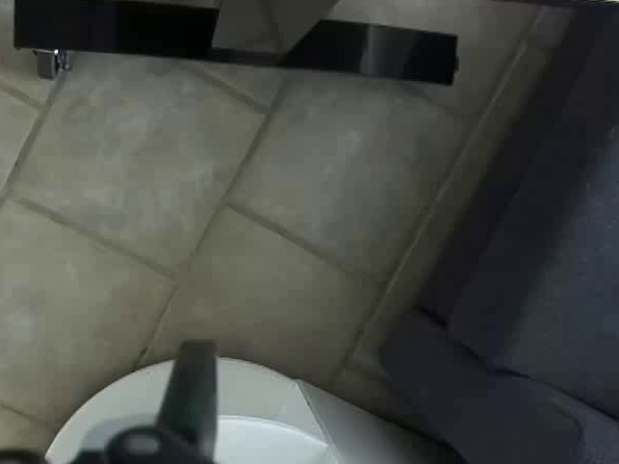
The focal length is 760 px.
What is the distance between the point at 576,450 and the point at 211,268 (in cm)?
59.0

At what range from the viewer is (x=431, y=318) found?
3.606 ft

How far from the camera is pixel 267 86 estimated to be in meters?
1.115

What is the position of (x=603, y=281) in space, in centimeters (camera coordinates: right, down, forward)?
(30.9, 5.3, 81.9)

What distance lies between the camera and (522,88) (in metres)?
1.196

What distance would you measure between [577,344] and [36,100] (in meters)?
0.767

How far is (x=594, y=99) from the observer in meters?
0.901

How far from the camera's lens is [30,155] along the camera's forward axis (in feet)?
3.496

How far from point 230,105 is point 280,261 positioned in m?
0.241

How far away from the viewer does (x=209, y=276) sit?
3.720 feet

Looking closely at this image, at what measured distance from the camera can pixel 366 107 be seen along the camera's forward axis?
3.767 feet

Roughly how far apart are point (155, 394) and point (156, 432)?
969 mm

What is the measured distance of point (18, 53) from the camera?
3.432 feet

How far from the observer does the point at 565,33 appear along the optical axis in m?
1.178

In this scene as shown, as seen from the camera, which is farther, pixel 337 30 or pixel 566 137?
pixel 337 30

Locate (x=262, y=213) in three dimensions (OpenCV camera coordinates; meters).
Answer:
(-0.071, -0.026, 1.138)

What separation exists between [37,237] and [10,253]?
0.146 feet

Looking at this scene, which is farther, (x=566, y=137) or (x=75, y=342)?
(x=75, y=342)

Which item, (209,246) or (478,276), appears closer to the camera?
(478,276)

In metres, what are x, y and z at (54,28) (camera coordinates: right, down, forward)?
(-0.326, -0.258, 0.984)

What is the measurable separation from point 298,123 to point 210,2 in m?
0.206
